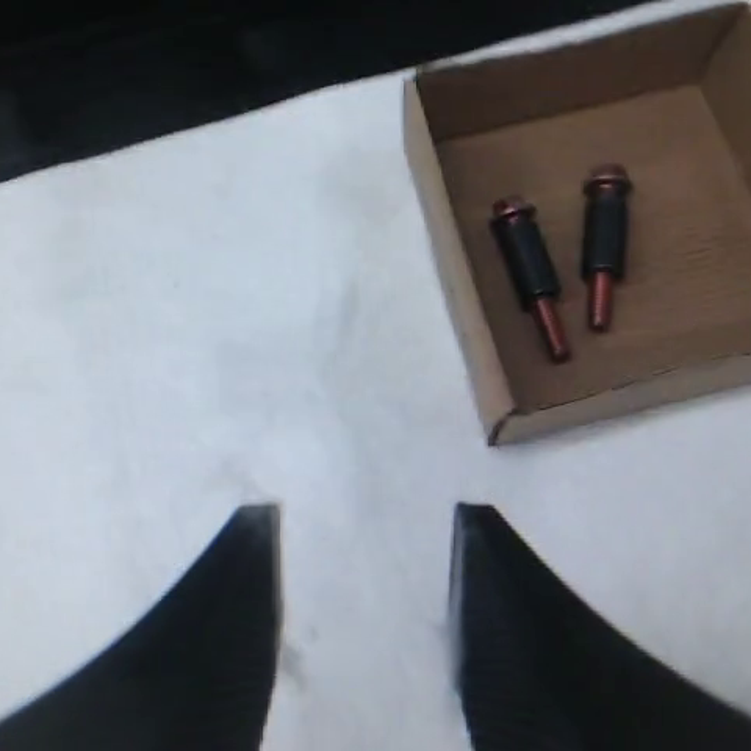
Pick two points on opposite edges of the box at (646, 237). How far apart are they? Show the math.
Real span ≈ 14.8 cm
Endpoints: (597, 38), (687, 399)
Span in the image = √((687 − 597)² + (399 − 38)²) = 372 px
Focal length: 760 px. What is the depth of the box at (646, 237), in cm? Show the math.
Depth = focal length × real span ÷ span in the image = 760 × 14.8 ÷ 372 = 30.2 cm
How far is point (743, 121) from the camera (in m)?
0.330
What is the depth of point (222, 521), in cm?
31.5
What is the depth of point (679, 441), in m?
0.306
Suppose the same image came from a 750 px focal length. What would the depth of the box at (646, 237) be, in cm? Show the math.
Depth = focal length × real span ÷ span in the image = 750 × 14.8 ÷ 372 = 29.8 cm
